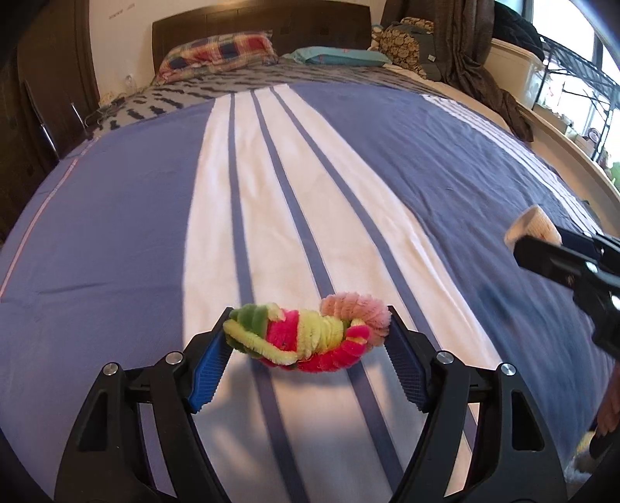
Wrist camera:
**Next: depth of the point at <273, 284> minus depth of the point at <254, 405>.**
approx. 5.3 cm

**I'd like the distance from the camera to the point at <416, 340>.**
approx. 8.4 cm

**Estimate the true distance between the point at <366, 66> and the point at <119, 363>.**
approx. 150.5 cm

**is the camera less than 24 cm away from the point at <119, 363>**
yep

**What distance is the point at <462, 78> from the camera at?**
approx. 82.2 cm

